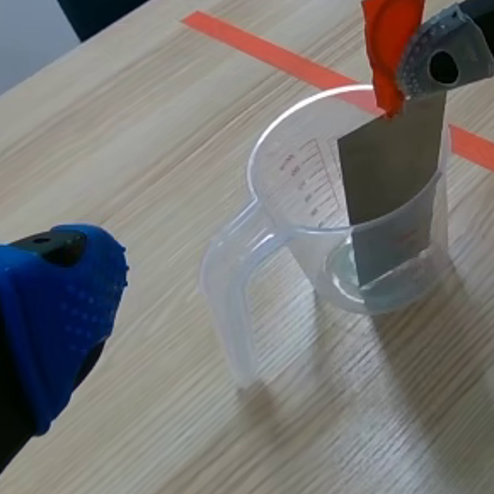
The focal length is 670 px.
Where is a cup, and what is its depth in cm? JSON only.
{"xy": [317, 254], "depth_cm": 30.5}
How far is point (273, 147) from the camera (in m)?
0.327
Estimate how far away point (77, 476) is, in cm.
32.6
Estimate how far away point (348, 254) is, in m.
0.303
